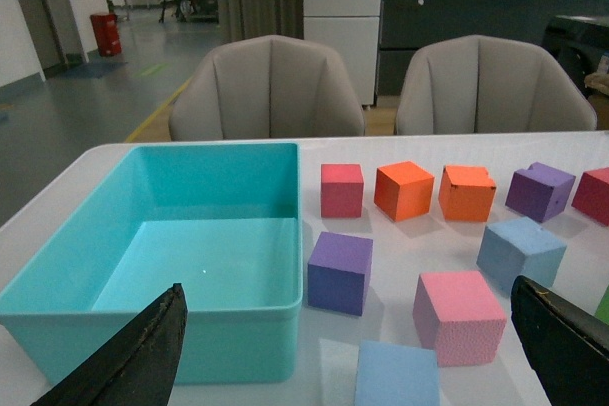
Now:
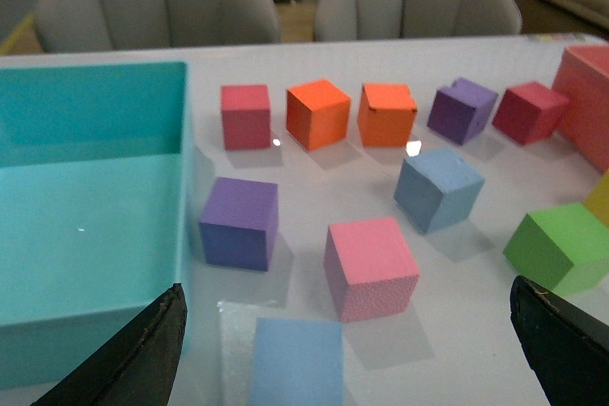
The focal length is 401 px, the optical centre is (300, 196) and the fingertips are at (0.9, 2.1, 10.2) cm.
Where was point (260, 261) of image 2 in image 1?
[357, 304]
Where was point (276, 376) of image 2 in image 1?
[379, 386]
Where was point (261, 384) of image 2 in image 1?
[366, 391]
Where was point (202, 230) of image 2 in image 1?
[309, 273]
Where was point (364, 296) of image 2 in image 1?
[454, 336]
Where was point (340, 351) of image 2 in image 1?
[435, 373]
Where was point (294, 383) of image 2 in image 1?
[395, 394]
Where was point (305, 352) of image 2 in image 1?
[404, 370]
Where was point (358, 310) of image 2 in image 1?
[448, 353]
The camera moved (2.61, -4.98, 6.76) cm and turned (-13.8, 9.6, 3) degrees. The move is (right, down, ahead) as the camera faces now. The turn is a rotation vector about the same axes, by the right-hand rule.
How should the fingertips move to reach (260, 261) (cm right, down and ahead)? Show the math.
In image 1: (357, 304)
Lens distortion: small
Without the rotation = (357, 304) rotated by (13.8, -9.6, -3) degrees = (291, 203)
Shift in y = 203 - 261 = -58 px
Pixels from centre = 203 - 196 = 7 px
Depth = (focal length × move down - pixels from centre × move ahead) / shift = (401 × (-4.98) - 7 × 6.76) / (-58) = (-1996.98 - 47.32) / (-58) = -2044.3 / (-58) = 35.2 cm
Right of the camera = (x - centre x) × depth / focal length = (260 - 300) × 35.2 / 401 = -3.5 cm
Down from the camera = (y - centre y) × depth / focal length = (261 - 196) × 35.2 / 401 = 5.7 cm
Offset = (right, down, depth) - fingertips = (-3.5, 5.7, 35.2) - (0.9, 2.1, 10.2) = (-4.4, 3.6, 25.0) cm
Would closing now pinch that exact spot? no
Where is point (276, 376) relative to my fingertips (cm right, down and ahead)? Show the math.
In image 1: (379, 386)
Lens distortion: small
Without the rotation = (379, 386) rotated by (13.8, -9.6, -3) degrees = (314, 273)
Shift in y = 273 - 376 = -103 px
Pixels from centre = 273 - 196 = 77 px
Depth = (focal length × move down - pixels from centre × move ahead) / shift = (401 × (-4.98) - 77 × 6.76) / (-103) = (-1996.98 - 520.52) / (-103) = -2517.5 / (-103) = 24.4 cm
Right of the camera = (x - centre x) × depth / focal length = (276 - 300) × 24.4 / 401 = -1.5 cm
Down from the camera = (y - centre y) × depth / focal length = (376 - 196) × 24.4 / 401 = 11.0 cm
Offset = (right, down, depth) - fingertips = (-1.5, 11.0, 24.4) - (0.9, 2.1, 10.2) = (-2.4, 8.9, 14.2) cm
Would closing now pinch that exact spot? no
